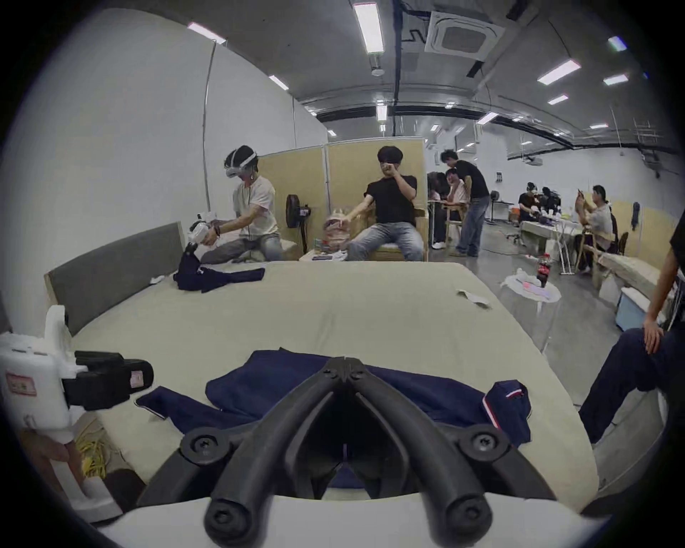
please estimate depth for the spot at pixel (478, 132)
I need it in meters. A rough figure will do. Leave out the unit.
5.1
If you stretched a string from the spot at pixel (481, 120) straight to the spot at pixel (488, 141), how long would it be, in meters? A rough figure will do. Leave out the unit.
1.2
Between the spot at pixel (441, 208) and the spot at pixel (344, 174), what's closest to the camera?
spot at pixel (344, 174)
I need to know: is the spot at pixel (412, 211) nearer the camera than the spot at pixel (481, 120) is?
yes
